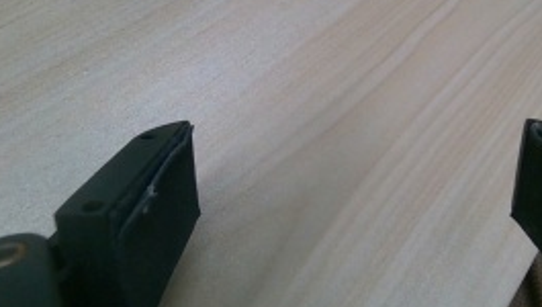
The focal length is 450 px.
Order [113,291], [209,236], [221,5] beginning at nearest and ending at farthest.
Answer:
[113,291]
[209,236]
[221,5]

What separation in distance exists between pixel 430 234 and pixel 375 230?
20 mm

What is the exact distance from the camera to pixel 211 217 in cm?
12.7

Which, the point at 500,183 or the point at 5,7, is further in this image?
the point at 500,183

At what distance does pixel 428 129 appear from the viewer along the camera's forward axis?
0.154 meters

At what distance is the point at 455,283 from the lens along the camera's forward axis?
139 mm

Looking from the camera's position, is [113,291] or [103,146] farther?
[103,146]

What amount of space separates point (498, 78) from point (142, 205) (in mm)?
153

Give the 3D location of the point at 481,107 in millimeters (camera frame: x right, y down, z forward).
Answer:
(81, -18, 163)

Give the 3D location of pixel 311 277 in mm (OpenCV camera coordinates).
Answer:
(12, 35, 129)

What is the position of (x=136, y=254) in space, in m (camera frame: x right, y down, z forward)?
(-0.021, 0.015, 0.072)

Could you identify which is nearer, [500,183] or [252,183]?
[252,183]

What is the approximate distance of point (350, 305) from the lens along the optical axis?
0.422ft

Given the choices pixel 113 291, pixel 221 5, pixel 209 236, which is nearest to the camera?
pixel 113 291

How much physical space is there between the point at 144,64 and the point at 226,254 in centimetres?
6.1

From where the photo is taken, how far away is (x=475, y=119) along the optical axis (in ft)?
0.527

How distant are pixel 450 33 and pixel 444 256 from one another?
0.291 ft

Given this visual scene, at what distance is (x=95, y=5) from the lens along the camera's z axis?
137 mm

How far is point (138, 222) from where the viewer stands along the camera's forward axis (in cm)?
7.3

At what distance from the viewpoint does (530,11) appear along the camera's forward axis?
0.618 feet

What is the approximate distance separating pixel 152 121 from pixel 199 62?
0.079 feet

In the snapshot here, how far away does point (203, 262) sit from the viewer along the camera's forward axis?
0.123 m

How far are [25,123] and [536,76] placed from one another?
0.186m
